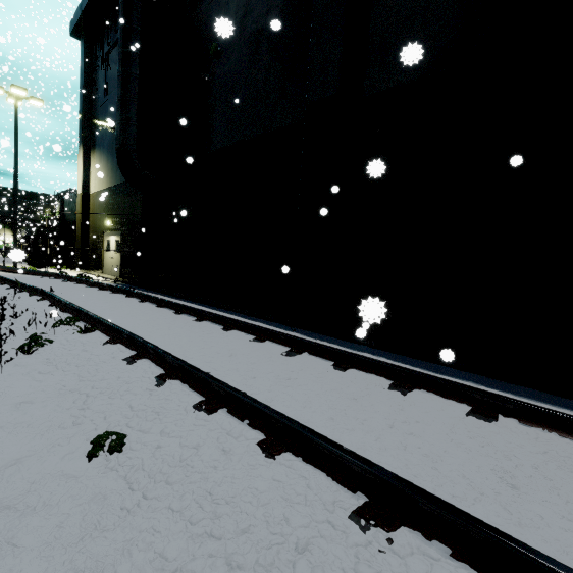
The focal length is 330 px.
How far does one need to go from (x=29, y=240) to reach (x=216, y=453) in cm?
3997

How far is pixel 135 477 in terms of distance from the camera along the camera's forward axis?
210cm

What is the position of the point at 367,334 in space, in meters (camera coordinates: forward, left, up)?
(6.86, -1.68, -1.02)

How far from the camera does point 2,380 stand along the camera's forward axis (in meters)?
3.45

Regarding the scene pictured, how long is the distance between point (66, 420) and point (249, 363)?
213 cm

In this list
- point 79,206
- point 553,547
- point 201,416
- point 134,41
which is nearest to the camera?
point 553,547

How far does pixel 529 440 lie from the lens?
285 centimetres

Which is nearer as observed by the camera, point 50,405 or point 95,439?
point 95,439

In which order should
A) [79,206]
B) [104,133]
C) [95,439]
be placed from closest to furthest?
[95,439] → [104,133] → [79,206]

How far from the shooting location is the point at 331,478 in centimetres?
208

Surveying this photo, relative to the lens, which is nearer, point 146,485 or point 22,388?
point 146,485

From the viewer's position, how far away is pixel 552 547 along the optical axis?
1701 millimetres

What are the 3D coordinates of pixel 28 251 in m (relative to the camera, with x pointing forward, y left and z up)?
(32.67, 26.51, 3.56)

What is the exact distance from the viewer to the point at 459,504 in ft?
6.50

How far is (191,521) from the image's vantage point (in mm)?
1754

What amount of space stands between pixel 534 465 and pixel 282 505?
1982 millimetres

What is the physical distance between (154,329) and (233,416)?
142 inches

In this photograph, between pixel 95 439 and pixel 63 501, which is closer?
pixel 63 501

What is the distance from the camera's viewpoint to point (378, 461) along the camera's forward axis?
2324 millimetres

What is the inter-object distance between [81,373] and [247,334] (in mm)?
2826

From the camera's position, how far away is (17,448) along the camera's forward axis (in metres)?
2.33

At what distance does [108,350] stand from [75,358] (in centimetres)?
41

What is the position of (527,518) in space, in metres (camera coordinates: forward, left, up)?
(1.90, -1.37, -1.33)
